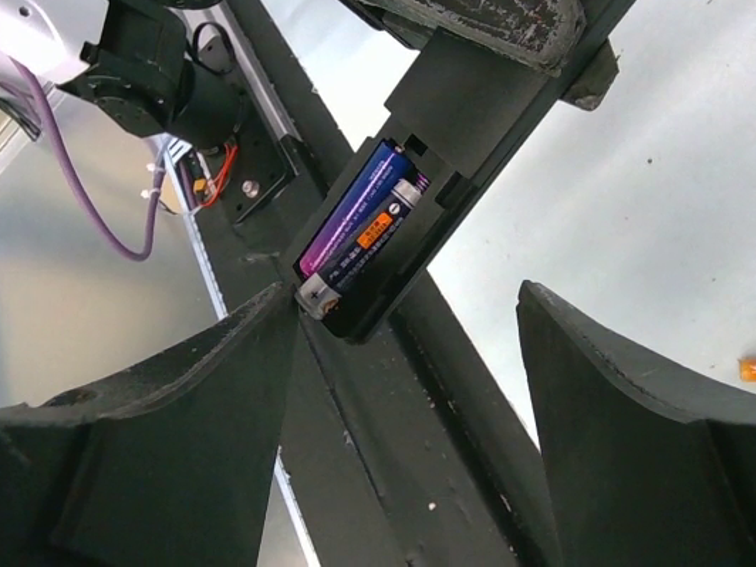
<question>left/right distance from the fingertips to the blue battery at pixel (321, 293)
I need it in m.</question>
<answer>Looks like 0.02 m to the left.</answer>
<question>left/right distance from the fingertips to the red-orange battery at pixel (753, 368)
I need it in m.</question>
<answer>Looks like 0.16 m to the right.</answer>
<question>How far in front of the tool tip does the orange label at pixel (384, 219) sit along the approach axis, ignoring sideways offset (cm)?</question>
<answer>I'd say 1 cm.</answer>
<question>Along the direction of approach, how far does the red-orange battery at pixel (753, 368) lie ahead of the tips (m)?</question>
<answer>0.03 m or so.</answer>
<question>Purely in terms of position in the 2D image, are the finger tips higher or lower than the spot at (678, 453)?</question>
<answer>In the 2D image, the finger tips appear higher than the spot at (678, 453).</answer>
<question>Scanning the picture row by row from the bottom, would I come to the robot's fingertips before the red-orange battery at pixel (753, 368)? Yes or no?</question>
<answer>No.</answer>
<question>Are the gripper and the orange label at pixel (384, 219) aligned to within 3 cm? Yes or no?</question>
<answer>Yes.</answer>
